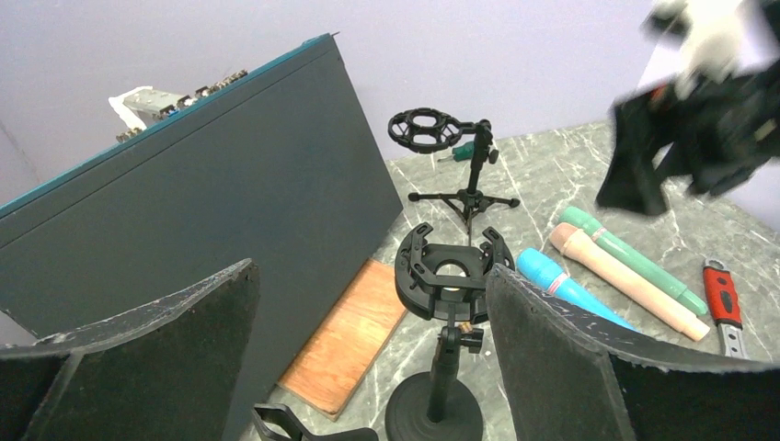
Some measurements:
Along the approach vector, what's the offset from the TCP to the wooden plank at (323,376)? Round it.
8 cm
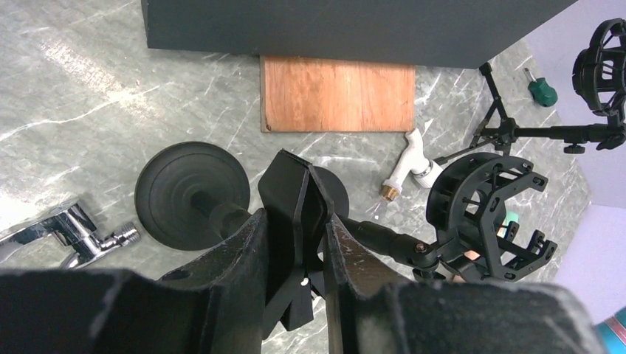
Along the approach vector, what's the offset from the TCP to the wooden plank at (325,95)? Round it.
23 cm
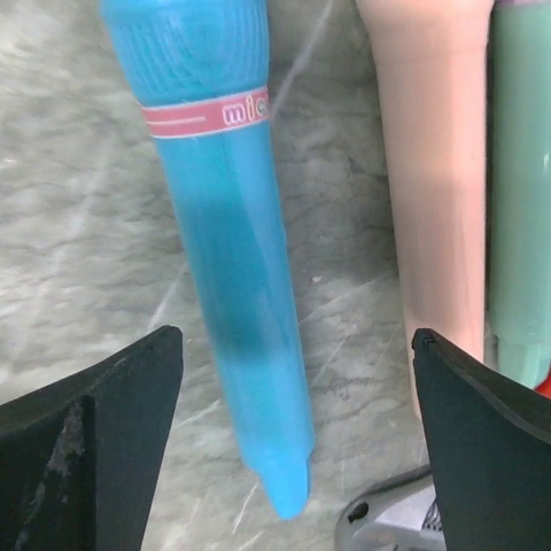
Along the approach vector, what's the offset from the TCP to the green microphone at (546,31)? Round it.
8 cm
